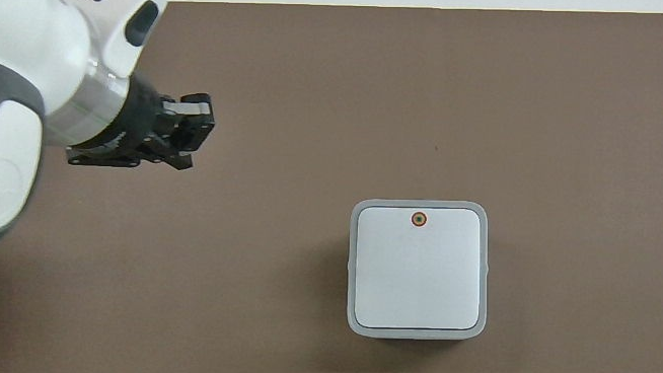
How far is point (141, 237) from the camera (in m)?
0.885
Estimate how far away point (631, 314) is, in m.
0.879
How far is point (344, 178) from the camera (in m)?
0.896
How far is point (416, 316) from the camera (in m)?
0.752
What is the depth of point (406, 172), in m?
0.899
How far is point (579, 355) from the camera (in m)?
0.869
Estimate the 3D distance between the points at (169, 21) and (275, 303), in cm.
40.5
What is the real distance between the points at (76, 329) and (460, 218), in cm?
49.8
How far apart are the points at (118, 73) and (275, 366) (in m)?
0.471
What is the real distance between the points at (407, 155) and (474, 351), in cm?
26.7
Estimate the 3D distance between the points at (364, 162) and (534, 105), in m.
0.238
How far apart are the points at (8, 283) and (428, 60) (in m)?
0.606
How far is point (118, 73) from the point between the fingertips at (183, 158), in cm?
20.2
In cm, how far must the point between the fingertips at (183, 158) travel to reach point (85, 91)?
22.3
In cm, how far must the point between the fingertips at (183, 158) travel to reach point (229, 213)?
23.8
